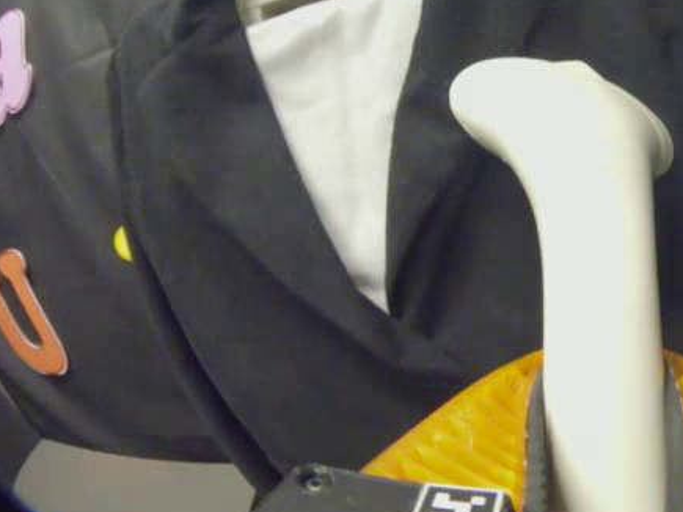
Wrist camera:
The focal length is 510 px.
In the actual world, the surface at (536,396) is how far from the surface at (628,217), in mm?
Roughly 58 mm.
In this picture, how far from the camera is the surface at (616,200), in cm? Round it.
Roughly 11 cm.
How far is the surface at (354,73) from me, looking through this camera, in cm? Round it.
Roughly 26 cm.
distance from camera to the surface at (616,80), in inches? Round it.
Roughly 8 in.
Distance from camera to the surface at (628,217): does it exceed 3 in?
Yes.
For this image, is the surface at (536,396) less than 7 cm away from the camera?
No.
